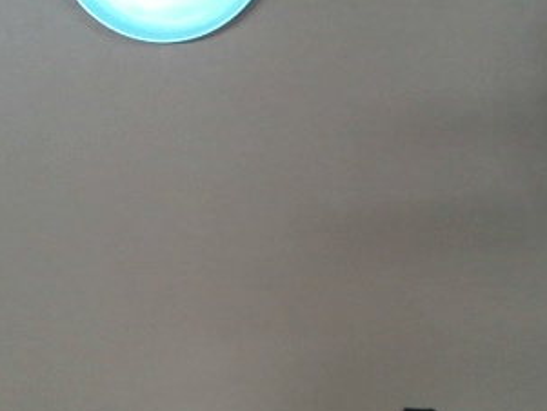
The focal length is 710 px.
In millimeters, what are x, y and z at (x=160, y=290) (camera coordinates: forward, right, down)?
(645, -104, 77)

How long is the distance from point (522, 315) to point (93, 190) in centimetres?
40.2

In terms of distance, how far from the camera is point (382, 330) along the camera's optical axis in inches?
25.70

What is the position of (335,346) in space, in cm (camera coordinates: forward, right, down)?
(65.7, 5.6, 12.9)

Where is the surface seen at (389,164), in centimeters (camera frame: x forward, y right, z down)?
(61.9, 10.0, -3.6)

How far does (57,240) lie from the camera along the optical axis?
63.5 cm

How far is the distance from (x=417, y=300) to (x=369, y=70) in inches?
8.34

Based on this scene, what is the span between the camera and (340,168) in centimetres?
61.9

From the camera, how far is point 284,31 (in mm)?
593

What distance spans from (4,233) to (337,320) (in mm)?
314

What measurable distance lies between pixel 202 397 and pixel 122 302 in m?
0.118

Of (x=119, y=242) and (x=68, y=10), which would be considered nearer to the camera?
(x=68, y=10)

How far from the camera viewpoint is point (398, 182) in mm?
622

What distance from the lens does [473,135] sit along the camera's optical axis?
613 millimetres

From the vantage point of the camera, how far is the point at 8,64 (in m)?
0.599

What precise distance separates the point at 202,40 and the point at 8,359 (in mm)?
351

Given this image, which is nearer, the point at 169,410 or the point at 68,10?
the point at 68,10

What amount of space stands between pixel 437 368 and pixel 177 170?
0.300 metres

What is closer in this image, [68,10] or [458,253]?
[68,10]

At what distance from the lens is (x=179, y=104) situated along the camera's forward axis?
0.607 metres

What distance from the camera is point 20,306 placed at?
649mm
